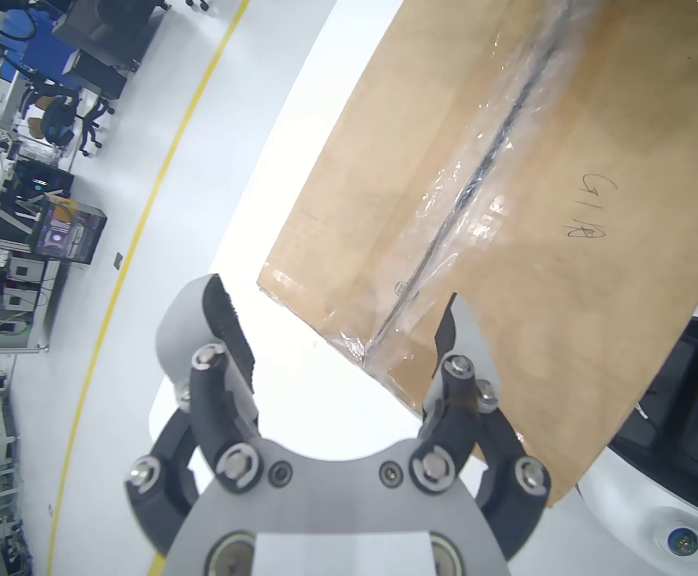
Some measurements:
nearest pick (the surface at (156, 69), the surface at (623, 230)) - The surface at (623, 230).
nearest pick (the surface at (220, 70), the surface at (546, 162)) - The surface at (546, 162).
the surface at (335, 437) camera depth - 35.0 centimetres.
camera depth of the surface at (111, 306) - 188.0 centimetres.
